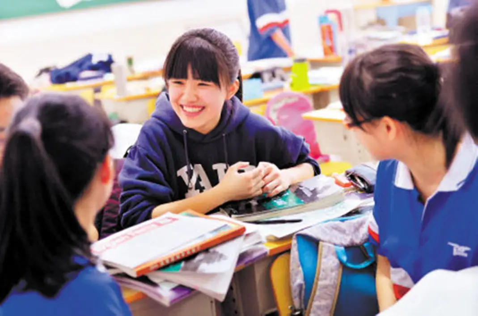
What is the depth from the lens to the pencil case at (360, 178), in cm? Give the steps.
Opposite edges: (344, 174), (376, 174)
True span across the line of sight: about 10.2 cm
Span in the image = 376 - 344 = 32 px
Focal length: about 570 px
Distance from the camera = focal length * true span / span in the image = 570 * 10.2 / 32 = 181.7 cm
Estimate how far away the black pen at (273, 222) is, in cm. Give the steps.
Opposite edges: (246, 222), (302, 220)
True span across the line of sight: about 15.9 cm
Span in the image = sqrt((302 - 246)^2 + (222 - 220)^2) = 56 px
Distance from the camera = focal length * true span / span in the image = 570 * 15.9 / 56 = 161.8 cm
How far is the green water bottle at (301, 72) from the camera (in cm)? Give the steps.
Opposite edges: (298, 58), (300, 90)
True span across the line of sight: about 21.6 cm
Span in the image = sqrt((300 - 298)^2 + (90 - 58)^2) = 32 px
Distance from the camera = focal length * true span / span in the image = 570 * 21.6 / 32 = 384.8 cm
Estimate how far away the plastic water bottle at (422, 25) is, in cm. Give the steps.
Opposite edges: (423, 5), (424, 45)
True span across the line of sight: about 32.3 cm
Span in the image = sqrt((424 - 423)^2 + (45 - 5)^2) = 40 px
Distance from the camera = focal length * true span / span in the image = 570 * 32.3 / 40 = 460.3 cm
